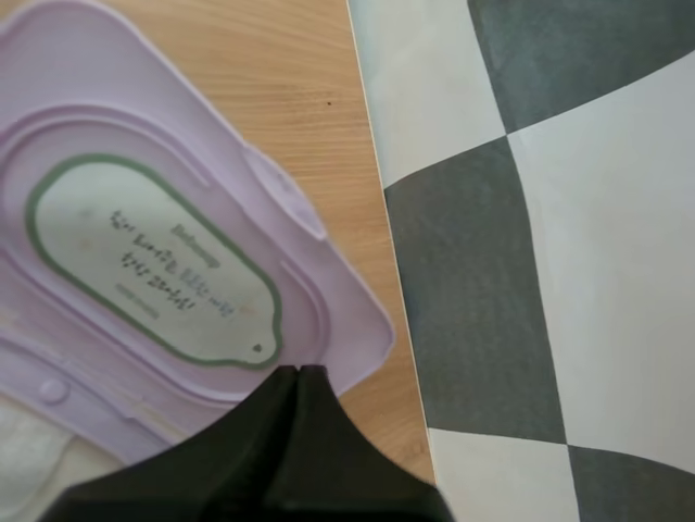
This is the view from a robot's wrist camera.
Who is nearer to the camera, point (328, 104) or point (656, 361)?
Point (656, 361)
Who is nearer to the camera, point (509, 138) or point (622, 173)?
Point (622, 173)
Who is nearer to the camera, point (660, 231) or point (546, 137)?
Point (660, 231)
Camera-to-point (214, 16) range in inches?
9.0 in
Point (509, 138) and point (660, 231): distance in inches?
3.3 in
